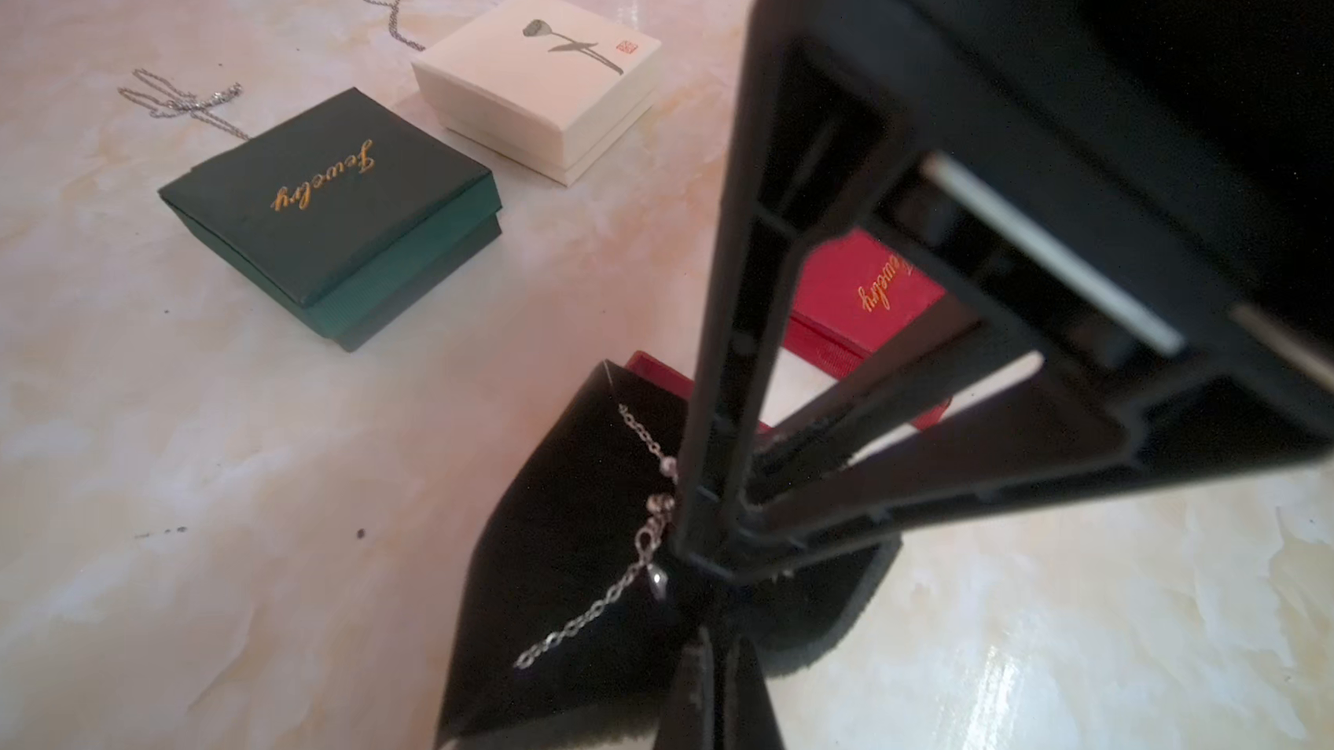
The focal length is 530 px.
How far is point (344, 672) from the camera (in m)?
0.15
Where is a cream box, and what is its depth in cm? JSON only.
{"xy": [542, 81], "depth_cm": 25.1}
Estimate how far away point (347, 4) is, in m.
0.33
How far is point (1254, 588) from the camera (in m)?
0.19
